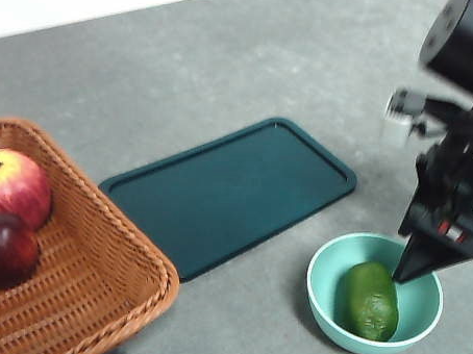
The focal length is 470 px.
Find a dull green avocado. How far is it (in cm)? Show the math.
Position in the image: (371, 312)
Edge pixels: (345, 300), (395, 301)
Size in pixels = sqrt((395 - 345)^2 + (301 - 300)^2) = 50 px
Actual size: about 4.5 cm
Depth = focal length * actual size / size in pixels = 470 * 4.5 / 50 = 42.3 cm
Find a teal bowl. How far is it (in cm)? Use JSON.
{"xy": [419, 296], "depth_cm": 44.4}
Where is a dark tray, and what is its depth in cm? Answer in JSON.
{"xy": [208, 202], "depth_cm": 52.9}
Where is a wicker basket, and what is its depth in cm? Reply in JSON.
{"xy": [102, 281], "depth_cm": 43.5}
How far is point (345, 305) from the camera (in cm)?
43.6
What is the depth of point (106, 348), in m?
0.345
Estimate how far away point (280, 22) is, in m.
0.844
